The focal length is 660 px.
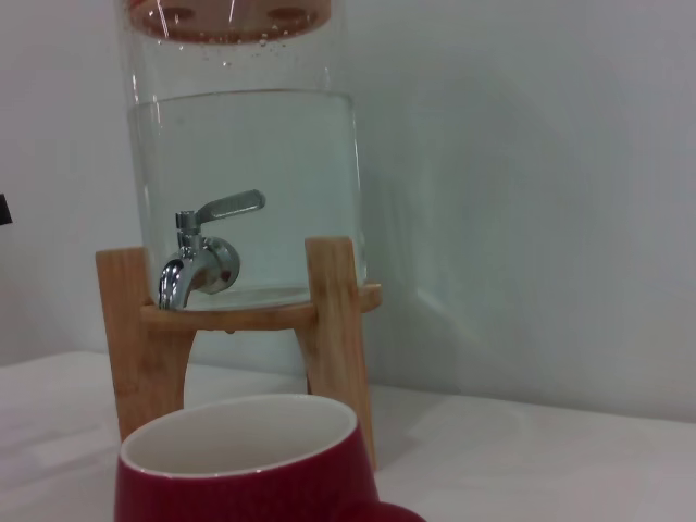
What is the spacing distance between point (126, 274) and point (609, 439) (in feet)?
1.116

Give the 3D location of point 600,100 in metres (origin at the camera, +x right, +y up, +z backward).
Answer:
(0.164, 0.110, -0.444)

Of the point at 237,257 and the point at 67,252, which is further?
the point at 67,252

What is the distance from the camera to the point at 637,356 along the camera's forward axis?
1.496ft

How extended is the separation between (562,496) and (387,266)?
25.5 centimetres

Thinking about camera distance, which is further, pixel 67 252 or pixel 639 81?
pixel 67 252

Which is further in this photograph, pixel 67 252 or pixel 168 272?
pixel 67 252

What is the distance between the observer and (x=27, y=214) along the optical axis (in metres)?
0.881

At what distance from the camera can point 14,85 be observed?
850mm

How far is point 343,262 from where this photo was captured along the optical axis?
0.377 m

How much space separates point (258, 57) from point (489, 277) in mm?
240

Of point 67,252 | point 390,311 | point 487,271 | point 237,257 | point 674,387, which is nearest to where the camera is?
point 237,257

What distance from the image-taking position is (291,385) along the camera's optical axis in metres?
0.621

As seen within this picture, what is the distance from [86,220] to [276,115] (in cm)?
49.8

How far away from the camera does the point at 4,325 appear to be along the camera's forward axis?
37.89 inches

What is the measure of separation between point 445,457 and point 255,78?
263 millimetres

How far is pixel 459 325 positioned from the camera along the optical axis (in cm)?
53.2

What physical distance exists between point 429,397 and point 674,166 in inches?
9.96

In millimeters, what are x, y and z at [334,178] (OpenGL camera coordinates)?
(-14, 54, -418)

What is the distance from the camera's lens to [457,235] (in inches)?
20.48

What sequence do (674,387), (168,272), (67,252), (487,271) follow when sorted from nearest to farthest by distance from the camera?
(168,272) → (674,387) → (487,271) → (67,252)

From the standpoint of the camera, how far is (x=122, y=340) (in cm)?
45.7

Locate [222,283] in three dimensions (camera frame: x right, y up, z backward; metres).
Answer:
(-0.079, -0.011, -0.391)
